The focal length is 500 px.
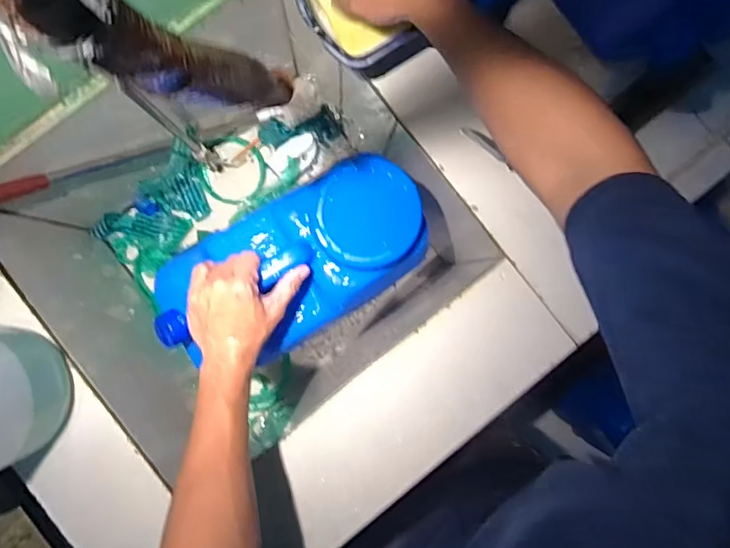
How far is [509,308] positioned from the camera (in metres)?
0.630

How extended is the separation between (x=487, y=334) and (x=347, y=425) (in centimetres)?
20.5

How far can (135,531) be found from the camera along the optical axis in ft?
1.945

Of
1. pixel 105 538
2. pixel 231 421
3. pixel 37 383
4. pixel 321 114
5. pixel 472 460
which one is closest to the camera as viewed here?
pixel 231 421

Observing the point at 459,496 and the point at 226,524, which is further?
the point at 459,496

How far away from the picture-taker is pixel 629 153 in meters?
0.334

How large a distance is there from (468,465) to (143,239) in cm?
69.4

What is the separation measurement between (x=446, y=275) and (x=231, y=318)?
1.721ft

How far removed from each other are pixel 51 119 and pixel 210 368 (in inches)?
14.79

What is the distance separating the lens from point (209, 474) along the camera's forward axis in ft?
1.419

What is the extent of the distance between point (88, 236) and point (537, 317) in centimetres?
78.3

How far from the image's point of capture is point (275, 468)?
1.975 feet

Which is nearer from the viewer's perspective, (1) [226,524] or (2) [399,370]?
(1) [226,524]

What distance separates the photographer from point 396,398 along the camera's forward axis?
2.027ft

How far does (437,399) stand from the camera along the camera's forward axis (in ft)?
2.021

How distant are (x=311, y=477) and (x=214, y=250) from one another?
0.295 metres

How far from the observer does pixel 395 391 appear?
2.025ft

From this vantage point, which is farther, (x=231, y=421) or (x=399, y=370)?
(x=399, y=370)

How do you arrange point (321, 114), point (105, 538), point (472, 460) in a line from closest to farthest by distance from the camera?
point (105, 538) → point (472, 460) → point (321, 114)

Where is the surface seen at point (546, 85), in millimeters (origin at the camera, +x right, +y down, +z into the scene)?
(133, -138, 364)

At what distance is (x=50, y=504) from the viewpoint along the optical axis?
59.5cm

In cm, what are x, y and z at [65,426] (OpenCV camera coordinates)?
(-34.9, 17.7, 58.8)

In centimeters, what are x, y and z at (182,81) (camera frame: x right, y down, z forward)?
(-9.9, -10.4, 26.8)
